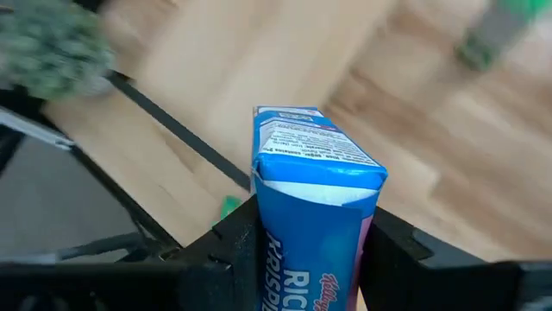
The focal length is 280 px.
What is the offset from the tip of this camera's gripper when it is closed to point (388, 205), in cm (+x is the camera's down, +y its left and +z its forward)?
(4.7, -13.4, 26.2)

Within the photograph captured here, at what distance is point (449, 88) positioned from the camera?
0.365m

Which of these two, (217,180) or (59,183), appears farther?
(59,183)

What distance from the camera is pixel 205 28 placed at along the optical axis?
47.0 centimetres

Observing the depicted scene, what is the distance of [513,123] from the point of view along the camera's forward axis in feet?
1.121

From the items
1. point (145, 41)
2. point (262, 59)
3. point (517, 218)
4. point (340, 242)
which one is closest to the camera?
point (340, 242)

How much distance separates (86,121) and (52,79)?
12.4 cm

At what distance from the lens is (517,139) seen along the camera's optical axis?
1.113 feet

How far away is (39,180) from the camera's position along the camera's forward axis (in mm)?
535

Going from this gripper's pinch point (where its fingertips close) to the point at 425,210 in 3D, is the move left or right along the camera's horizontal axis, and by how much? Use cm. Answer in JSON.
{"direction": "right", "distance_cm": 17.7}

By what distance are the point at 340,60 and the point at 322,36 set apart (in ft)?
0.159

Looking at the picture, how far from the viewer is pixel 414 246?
0.064m

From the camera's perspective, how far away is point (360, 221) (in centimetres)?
7.4

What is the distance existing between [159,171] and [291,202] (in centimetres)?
44.6

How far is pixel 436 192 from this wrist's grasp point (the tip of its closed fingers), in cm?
31.4

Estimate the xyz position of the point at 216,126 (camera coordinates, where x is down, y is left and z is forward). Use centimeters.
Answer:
(-4.7, 10.3, 44.9)

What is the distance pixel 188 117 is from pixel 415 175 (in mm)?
356

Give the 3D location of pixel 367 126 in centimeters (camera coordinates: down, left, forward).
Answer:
(-4.1, -12.2, 38.7)

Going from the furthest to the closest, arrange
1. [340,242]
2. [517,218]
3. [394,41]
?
[394,41]
[517,218]
[340,242]

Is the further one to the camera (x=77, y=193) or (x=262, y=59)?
(x=77, y=193)

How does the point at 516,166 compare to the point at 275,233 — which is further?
the point at 516,166

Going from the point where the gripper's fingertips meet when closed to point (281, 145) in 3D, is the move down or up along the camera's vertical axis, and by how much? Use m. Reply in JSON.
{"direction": "up", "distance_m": 0.022}

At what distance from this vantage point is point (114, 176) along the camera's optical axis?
0.490 m

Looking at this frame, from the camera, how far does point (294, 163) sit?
73 mm

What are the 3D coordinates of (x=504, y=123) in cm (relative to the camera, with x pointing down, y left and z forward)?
(-4.1, -28.0, 34.4)

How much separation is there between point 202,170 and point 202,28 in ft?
0.792

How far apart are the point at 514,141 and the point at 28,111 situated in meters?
0.779
